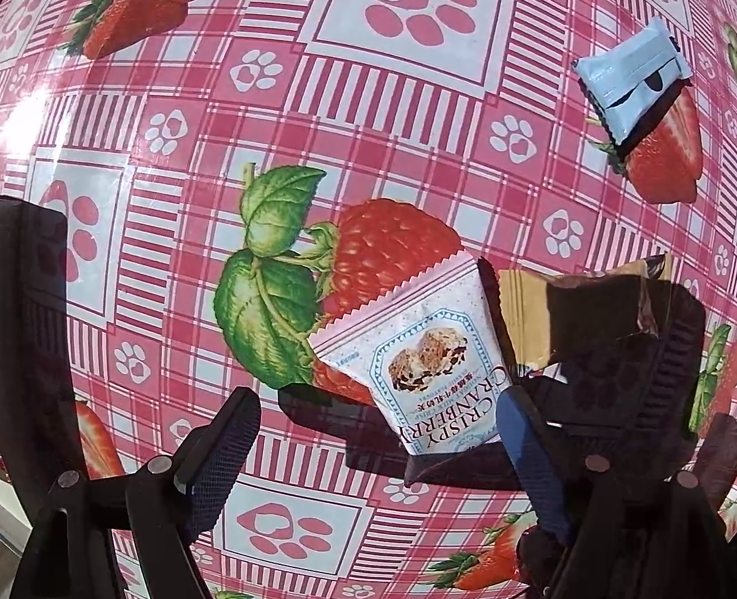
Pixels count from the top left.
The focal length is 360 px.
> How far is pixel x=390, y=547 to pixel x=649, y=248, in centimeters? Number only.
19.2
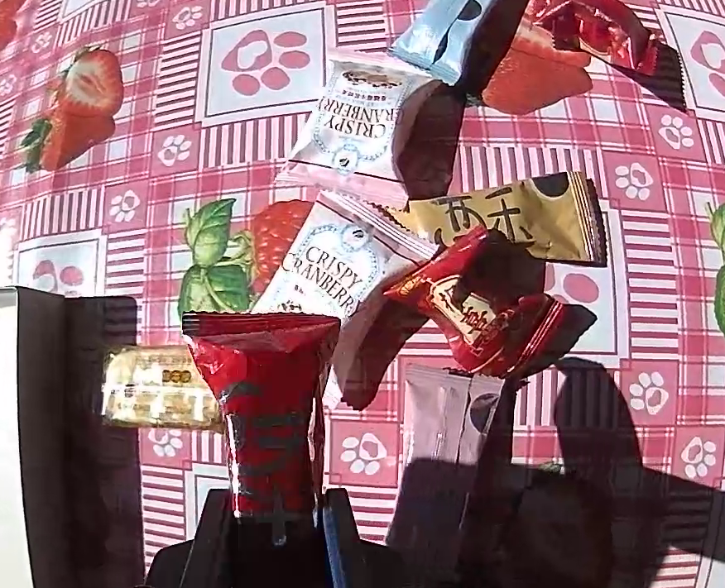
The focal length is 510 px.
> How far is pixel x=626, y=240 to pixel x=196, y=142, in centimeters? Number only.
21.1
